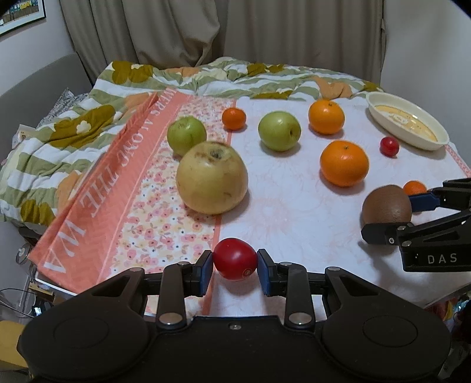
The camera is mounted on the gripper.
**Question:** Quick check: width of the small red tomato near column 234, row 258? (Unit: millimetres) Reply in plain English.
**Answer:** From the image, the width of the small red tomato near column 234, row 258 is estimated at 31 mm.

